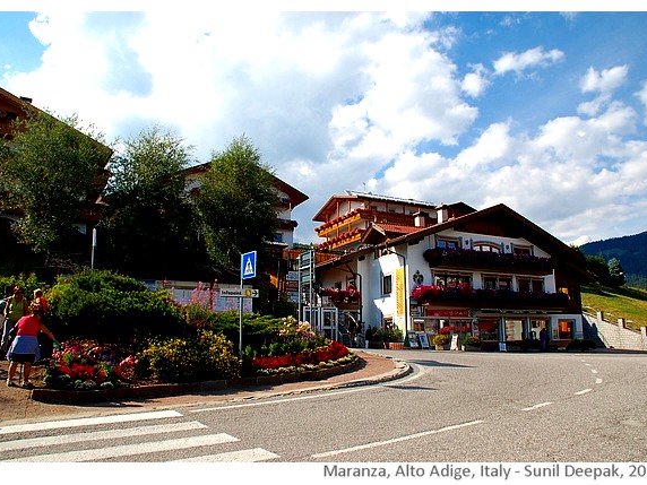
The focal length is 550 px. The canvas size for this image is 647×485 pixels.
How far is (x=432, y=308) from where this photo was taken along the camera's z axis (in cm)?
3196

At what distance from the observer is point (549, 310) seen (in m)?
36.9

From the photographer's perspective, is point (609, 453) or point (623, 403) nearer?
point (609, 453)

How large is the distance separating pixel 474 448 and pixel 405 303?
25217 millimetres

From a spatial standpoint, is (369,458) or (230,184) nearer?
(369,458)

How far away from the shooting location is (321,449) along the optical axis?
6.39 m

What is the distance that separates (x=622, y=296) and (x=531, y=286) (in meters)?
27.9

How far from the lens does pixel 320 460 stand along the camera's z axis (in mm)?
5969

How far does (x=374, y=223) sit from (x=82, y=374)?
29060 mm

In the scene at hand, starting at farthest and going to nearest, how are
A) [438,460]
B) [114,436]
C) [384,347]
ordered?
[384,347], [114,436], [438,460]

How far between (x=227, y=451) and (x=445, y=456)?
2.47m

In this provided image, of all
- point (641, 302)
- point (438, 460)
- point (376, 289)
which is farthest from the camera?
point (641, 302)

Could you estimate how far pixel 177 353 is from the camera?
1152 centimetres

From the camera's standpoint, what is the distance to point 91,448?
6.55 meters

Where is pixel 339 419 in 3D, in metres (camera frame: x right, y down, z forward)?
(0.24, 2.64, 8.13)

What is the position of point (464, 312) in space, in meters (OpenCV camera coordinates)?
(8.48, 4.22, 32.97)

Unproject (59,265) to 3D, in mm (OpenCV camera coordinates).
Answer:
(-12870, 1104, 26619)

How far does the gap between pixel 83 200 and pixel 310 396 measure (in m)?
21.8

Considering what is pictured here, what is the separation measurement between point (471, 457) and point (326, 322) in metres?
23.4

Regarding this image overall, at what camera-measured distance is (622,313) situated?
46322mm

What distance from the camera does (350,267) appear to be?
37.7m

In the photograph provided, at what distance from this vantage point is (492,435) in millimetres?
7036

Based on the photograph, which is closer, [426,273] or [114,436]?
[114,436]
